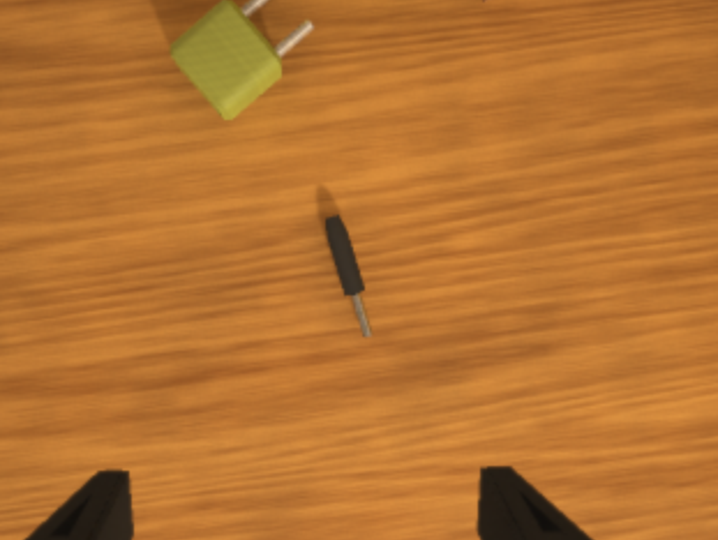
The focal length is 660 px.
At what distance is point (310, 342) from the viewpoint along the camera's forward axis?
262 millimetres

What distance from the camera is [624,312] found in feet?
0.909

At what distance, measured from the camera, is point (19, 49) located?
242 mm

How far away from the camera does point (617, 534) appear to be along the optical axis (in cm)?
28.2

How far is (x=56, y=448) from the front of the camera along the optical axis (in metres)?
0.253

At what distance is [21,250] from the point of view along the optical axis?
247mm

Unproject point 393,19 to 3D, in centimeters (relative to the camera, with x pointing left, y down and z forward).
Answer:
(-1.3, -9.8, 25.9)

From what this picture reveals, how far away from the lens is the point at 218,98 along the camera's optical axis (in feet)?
0.752

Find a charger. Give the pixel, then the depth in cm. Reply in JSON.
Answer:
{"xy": [234, 54], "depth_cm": 22.9}

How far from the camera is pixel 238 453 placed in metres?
0.261

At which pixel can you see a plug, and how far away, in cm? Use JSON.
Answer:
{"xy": [347, 268], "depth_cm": 25.4}

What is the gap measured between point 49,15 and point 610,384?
0.266m

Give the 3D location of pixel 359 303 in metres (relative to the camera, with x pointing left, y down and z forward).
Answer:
(0.001, 0.013, 0.257)
